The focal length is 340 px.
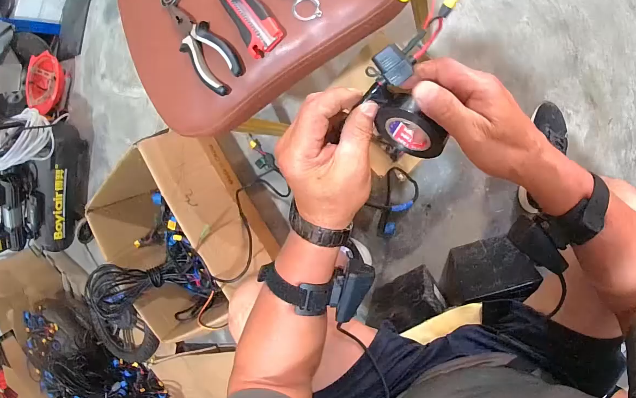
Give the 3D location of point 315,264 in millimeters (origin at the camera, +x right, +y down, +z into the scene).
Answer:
(-3, 62, 314)

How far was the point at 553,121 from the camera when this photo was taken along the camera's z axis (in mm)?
599

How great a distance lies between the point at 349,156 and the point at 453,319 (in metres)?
0.424

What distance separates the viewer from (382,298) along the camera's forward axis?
75.8cm

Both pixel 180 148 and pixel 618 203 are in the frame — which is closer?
pixel 618 203

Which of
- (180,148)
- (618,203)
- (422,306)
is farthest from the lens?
(180,148)

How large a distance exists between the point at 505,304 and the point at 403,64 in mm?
424

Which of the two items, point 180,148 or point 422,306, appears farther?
point 180,148

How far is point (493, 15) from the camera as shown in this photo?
0.620 metres

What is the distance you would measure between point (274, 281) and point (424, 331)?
35.5 centimetres

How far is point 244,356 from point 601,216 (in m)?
0.369

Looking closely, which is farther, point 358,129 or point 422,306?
point 422,306

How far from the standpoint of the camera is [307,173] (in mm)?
256

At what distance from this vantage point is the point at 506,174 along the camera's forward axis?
23.1 centimetres

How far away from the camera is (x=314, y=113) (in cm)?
24.2

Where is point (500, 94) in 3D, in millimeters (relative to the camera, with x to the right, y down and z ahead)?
(139, -81, 223)

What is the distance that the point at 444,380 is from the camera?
349 mm

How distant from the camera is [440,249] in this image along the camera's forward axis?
30.93 inches

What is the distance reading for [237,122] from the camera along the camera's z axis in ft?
1.307

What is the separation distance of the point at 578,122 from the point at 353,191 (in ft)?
2.328

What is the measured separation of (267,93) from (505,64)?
598 millimetres

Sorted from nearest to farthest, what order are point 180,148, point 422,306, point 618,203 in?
1. point 618,203
2. point 422,306
3. point 180,148

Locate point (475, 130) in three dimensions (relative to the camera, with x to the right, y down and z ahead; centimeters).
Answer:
(11.5, -5.0, 22.4)
